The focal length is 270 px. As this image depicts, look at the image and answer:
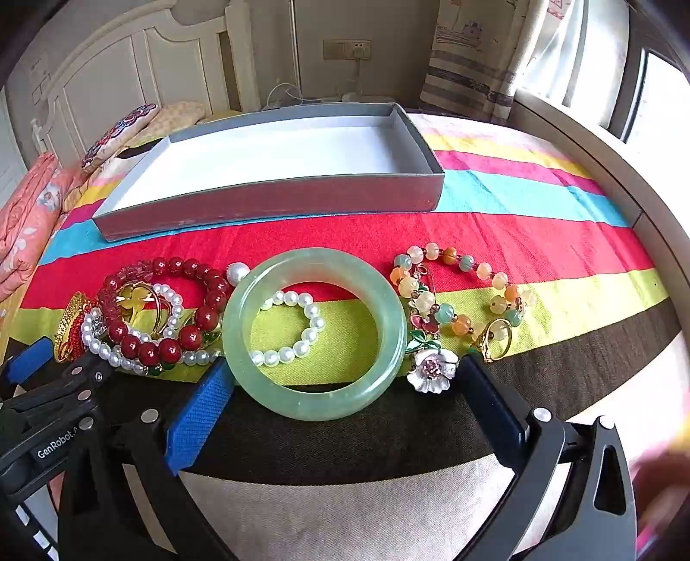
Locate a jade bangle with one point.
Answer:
(314, 332)

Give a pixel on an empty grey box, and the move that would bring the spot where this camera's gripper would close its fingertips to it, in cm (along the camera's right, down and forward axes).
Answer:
(267, 199), offset (-5.3, -9.2, 3.2)

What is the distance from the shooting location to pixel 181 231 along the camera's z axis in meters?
0.173

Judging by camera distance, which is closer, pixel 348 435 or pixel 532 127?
pixel 348 435

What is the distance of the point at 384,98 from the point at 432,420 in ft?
3.430

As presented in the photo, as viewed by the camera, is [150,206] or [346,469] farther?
[150,206]

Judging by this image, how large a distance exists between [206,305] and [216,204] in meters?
0.083

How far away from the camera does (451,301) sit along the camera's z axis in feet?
0.438

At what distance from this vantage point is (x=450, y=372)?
10.0 cm

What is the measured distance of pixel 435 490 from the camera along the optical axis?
8.0 centimetres

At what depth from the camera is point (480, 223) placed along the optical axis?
0.171 meters

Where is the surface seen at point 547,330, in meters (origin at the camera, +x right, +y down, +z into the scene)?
(0.115, 0.026, 0.120)

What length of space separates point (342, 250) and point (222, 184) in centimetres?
13.3

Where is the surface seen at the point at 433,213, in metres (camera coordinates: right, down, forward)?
(0.061, -0.051, 0.177)

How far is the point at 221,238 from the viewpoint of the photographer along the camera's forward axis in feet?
0.544

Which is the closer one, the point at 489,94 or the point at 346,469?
the point at 346,469

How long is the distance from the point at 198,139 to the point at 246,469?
34.0 cm

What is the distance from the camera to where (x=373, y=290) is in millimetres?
117

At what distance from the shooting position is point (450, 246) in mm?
158
